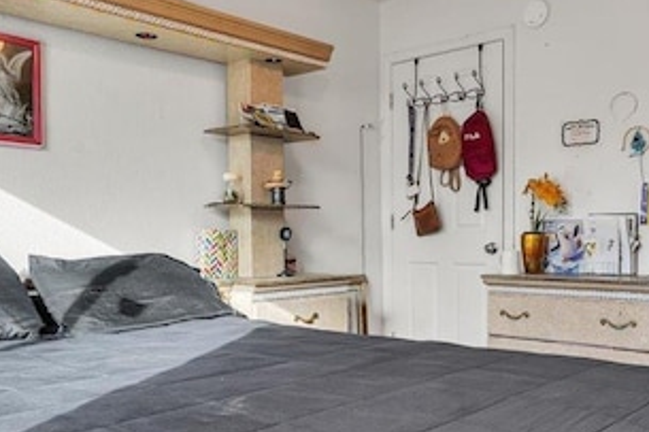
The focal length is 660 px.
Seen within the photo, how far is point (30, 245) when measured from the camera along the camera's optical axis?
2.93 m

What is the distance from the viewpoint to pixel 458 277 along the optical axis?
4227 millimetres

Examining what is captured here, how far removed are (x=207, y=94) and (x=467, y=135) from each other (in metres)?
1.60

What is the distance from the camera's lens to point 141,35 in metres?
3.20

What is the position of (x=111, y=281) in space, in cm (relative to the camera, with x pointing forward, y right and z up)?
(261, -82, -26)

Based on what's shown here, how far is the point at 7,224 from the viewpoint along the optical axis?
2.86 m

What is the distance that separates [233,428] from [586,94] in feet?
10.4

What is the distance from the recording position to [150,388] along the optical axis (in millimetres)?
1507

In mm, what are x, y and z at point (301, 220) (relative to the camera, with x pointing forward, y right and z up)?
(4120, -137, -36)

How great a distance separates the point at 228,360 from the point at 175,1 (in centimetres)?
184

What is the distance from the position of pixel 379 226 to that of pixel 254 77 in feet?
5.02

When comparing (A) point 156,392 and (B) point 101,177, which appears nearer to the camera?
(A) point 156,392

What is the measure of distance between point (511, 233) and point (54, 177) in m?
2.54

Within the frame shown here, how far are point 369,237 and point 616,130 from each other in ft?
5.66

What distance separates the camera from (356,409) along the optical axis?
4.21 ft

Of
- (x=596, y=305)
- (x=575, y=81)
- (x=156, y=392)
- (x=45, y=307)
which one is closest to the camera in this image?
(x=156, y=392)

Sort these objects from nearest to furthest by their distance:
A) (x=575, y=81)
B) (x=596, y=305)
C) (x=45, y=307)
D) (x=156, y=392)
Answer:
1. (x=156, y=392)
2. (x=45, y=307)
3. (x=596, y=305)
4. (x=575, y=81)

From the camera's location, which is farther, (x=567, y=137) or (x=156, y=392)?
(x=567, y=137)

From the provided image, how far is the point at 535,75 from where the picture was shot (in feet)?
12.8

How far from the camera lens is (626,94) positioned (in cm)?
354

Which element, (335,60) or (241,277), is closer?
(241,277)

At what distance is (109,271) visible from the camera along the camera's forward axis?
8.79ft

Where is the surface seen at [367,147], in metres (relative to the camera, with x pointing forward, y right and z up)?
(4.56, 0.30, 0.45)
